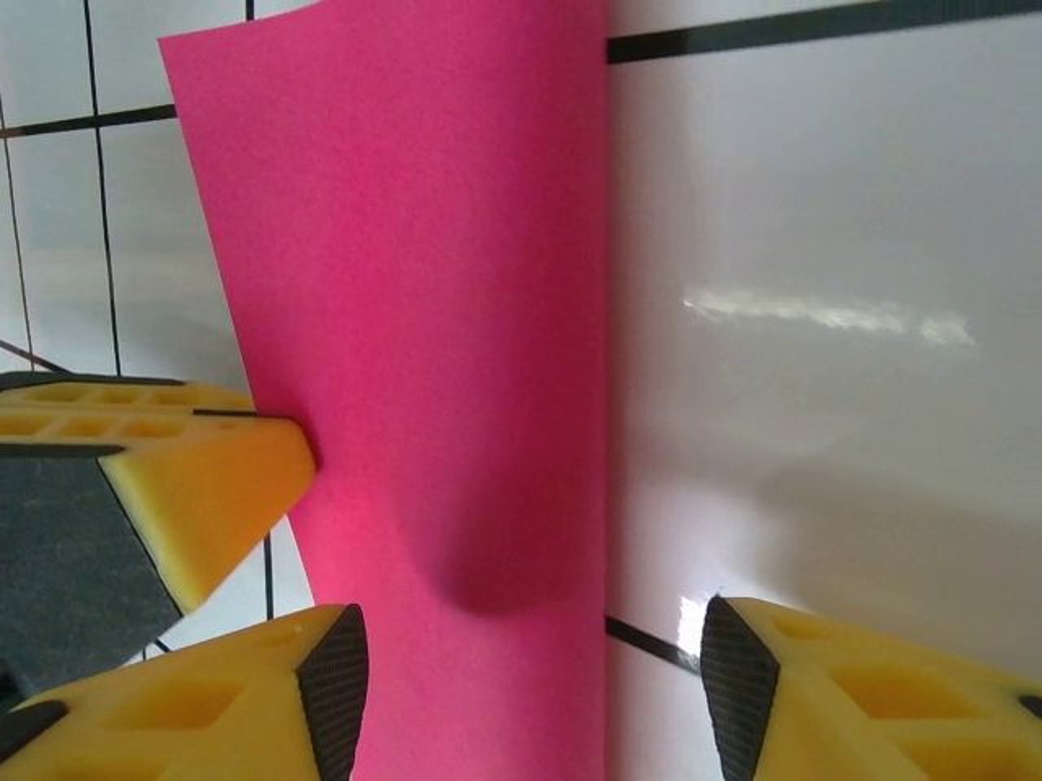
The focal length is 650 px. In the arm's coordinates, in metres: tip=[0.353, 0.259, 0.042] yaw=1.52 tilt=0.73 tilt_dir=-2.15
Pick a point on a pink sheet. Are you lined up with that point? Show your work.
Pink sheet: pixel (399, 166)
Spot straight below the gripper: (631, 571)
Error right in the image ≈ -0.036 m
Error up in the image ≈ 0.072 m
Image right, in the arm's axes = (cos(yaw), sin(yaw)) = (cos(1.52), sin(1.52)) = (0.051, 0.999)
Image up, in the arm's axes = (-sin(yaw), cos(yaw)) = (-0.999, 0.051)
Move = error right × image right + error up × image up = -0.036 × (0.051, 0.999) + 0.072 × (-0.999, 0.051) = (-0.074, -0.032) m
Target = tip + move = (0.353, 0.259) + (-0.074, -0.032) = (0.279, 0.227) m
Length of the move = √((-0.074)² + (-0.032)²) = 0.081 m
Lined up (within 0.02 m)? 0.081 ≥ 0.02, so no
